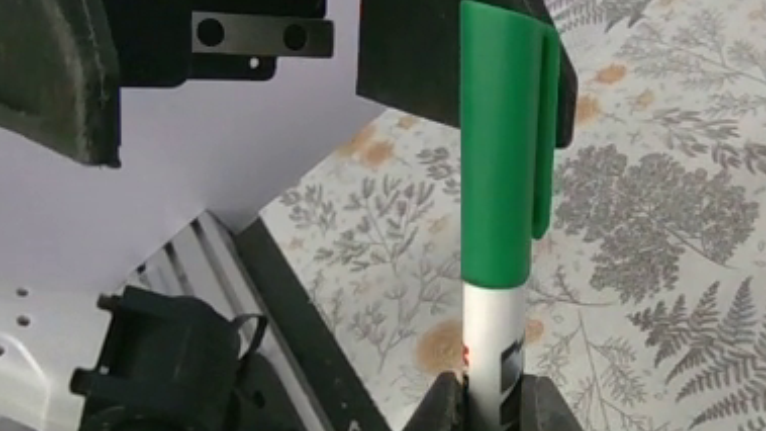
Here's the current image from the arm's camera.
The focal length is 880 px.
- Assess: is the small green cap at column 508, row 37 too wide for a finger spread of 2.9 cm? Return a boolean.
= false
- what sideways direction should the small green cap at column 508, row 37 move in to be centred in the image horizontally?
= left
